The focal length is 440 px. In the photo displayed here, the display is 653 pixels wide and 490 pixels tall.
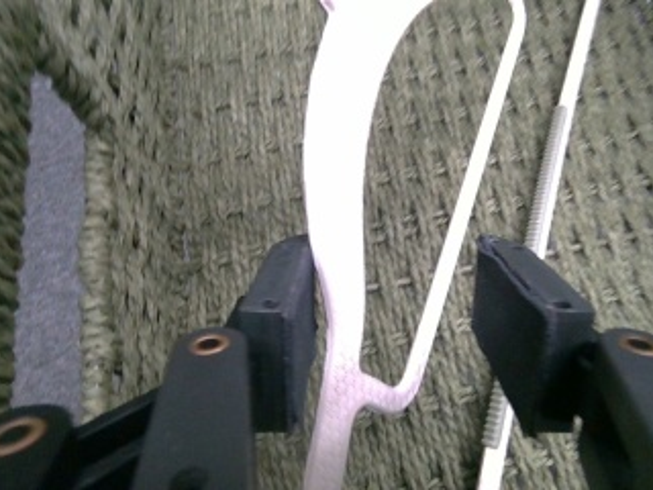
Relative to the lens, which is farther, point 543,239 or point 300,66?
point 300,66

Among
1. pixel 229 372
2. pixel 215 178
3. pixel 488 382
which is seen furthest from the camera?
pixel 215 178

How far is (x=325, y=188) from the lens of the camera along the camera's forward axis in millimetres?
96

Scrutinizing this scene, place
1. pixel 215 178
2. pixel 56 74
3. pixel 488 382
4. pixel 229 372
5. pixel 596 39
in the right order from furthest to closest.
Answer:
pixel 596 39
pixel 215 178
pixel 488 382
pixel 56 74
pixel 229 372

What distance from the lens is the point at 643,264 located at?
182 millimetres

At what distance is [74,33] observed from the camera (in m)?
0.113

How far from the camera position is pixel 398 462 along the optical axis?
158 millimetres

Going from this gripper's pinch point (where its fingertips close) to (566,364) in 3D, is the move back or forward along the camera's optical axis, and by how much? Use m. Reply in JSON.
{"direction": "back", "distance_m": 0.042}

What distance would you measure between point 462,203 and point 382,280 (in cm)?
5.0

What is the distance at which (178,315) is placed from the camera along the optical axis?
0.174m

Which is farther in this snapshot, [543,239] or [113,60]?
[543,239]

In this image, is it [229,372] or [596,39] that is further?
[596,39]

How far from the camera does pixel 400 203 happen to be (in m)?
0.192

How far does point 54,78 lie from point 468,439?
0.169 metres

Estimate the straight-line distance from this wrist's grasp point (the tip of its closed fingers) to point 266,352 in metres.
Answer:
0.047

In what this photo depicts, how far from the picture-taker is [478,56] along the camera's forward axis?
0.218m

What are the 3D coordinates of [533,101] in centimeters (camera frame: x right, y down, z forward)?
(10.1, -7.0, 20.9)

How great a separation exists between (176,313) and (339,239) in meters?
0.099

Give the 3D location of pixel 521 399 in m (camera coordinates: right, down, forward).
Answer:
(0.035, 0.028, 0.078)

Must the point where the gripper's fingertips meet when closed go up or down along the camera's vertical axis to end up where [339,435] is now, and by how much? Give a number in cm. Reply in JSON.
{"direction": "down", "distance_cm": 3.9}

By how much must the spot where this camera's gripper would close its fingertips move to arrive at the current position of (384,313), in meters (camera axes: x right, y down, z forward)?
(0.008, 0.020, 0.063)

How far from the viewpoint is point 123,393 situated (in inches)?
4.51

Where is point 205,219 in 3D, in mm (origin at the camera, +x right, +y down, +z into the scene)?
(-51, -11, 190)

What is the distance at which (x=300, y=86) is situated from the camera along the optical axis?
212mm

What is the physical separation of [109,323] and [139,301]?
0.025m

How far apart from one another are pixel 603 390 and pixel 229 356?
55 mm
